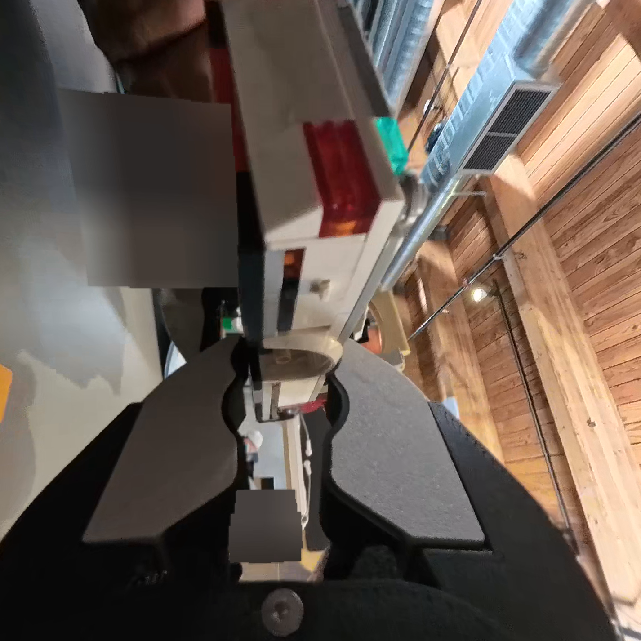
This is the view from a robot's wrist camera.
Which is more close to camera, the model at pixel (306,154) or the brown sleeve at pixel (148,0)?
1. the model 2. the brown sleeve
1. the model

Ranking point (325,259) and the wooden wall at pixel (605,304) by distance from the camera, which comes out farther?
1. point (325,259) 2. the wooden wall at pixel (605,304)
2. the wooden wall at pixel (605,304)

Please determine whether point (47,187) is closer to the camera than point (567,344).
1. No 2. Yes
2. Yes

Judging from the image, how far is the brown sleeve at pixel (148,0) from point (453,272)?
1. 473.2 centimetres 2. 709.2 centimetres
1. 473.2 centimetres

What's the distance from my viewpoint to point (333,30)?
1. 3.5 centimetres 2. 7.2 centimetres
2. 7.2 centimetres

